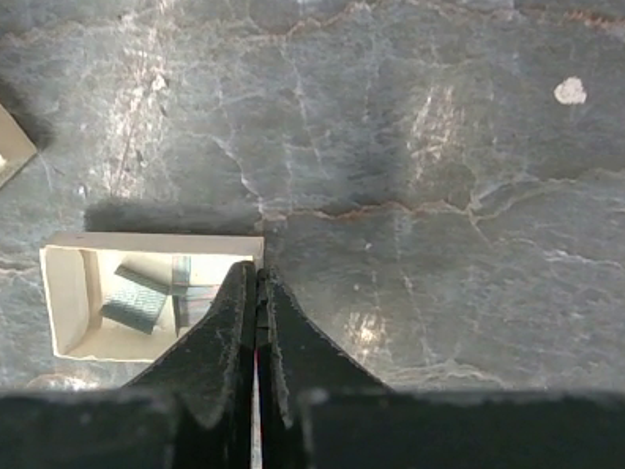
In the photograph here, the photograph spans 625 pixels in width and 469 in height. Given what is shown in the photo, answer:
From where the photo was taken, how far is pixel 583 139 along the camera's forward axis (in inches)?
5.92

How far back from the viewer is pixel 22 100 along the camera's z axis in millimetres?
153

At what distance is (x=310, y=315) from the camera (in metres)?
0.169

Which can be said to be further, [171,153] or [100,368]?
[100,368]

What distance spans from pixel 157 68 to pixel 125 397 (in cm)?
12.9

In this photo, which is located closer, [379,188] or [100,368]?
[379,188]

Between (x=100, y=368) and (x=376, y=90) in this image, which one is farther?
(x=100, y=368)

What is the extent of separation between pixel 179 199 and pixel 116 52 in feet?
0.132

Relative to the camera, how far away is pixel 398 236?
0.160 meters

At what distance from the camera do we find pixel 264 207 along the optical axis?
160 mm

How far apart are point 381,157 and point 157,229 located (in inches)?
2.43

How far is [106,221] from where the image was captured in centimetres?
16.3

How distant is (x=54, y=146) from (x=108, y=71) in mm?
25

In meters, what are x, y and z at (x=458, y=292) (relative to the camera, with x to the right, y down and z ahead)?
(0.038, 0.015, 0.164)

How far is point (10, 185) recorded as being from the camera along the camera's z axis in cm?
16.1

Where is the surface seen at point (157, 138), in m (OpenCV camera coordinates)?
(-0.040, -0.025, 0.155)

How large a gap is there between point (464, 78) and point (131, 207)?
0.295 ft

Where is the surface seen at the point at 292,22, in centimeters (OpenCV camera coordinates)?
(-0.5, -5.0, 14.5)

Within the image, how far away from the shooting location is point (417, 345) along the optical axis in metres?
0.170

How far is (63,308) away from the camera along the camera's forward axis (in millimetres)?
151

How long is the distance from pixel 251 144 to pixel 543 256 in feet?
0.258
